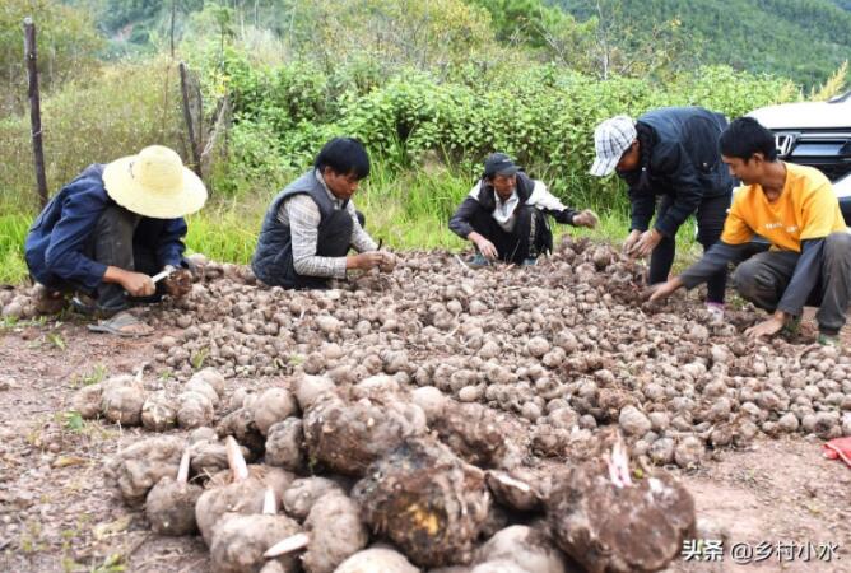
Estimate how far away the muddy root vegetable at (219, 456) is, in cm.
254.3
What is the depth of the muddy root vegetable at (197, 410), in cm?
316.4
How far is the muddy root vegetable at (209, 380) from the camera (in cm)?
348.0
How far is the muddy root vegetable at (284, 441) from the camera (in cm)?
245.1
